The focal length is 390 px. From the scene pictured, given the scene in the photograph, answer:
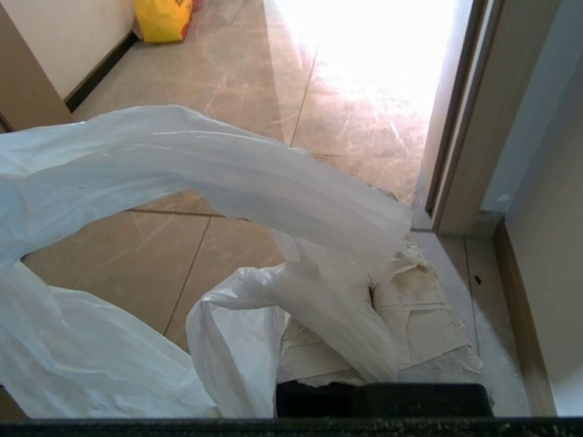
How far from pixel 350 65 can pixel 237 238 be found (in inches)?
34.13

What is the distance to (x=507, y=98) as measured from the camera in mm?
625

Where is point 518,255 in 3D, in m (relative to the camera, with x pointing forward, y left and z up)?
(0.755, -0.460, -0.074)

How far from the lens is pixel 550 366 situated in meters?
0.609

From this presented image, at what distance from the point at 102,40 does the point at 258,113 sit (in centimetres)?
72.2

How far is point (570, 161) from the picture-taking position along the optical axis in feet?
1.910

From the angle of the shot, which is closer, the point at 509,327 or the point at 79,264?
the point at 509,327

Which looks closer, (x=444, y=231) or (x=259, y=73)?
(x=444, y=231)

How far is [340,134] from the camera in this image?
1.185m

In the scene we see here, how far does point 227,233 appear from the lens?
0.969m

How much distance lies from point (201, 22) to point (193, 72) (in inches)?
17.56

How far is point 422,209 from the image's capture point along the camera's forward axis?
3.150 feet

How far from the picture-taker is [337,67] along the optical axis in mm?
1451

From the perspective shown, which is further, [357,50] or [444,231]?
[357,50]

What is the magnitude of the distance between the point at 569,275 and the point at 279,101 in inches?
40.15

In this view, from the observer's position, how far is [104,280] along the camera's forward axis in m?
0.910

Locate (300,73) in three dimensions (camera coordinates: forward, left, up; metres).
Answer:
(1.443, -0.036, 0.535)
